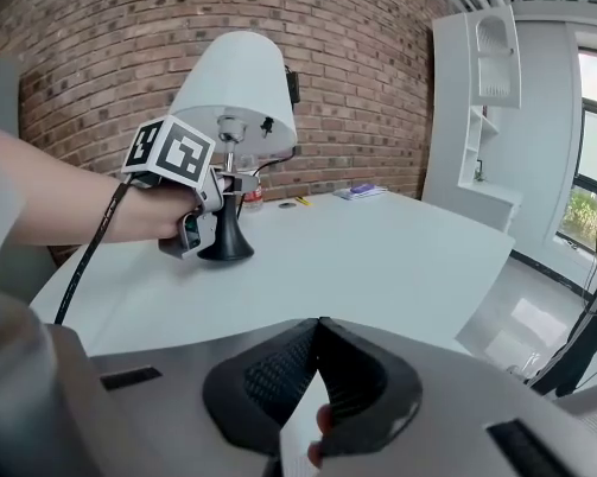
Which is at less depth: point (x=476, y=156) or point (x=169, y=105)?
Pretty sure it's point (x=169, y=105).
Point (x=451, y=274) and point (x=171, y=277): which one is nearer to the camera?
Point (x=451, y=274) is in front.
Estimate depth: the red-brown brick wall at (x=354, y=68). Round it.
61 cm from the camera.
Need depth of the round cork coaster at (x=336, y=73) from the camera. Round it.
I can't spot any round cork coaster.
